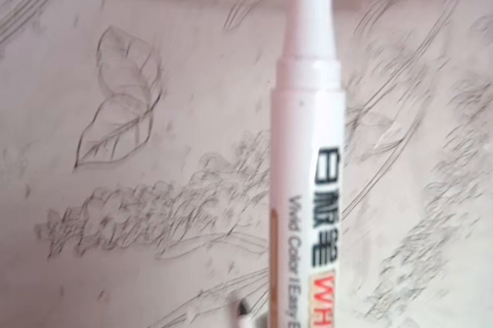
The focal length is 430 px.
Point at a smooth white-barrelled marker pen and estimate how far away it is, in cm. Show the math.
Location: (306, 99)
Edge pixels: (270, 244), (337, 246)
Span in the image = √((337 − 270)² + (246 − 244)²) = 67 px
Actual span ≈ 1.2 cm
Distance from the camera = focal length × actual span / span in the image = 430 × 1.2 / 67 = 7.7 cm
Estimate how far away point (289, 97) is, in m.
0.074
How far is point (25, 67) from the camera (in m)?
0.193
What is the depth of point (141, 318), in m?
0.183
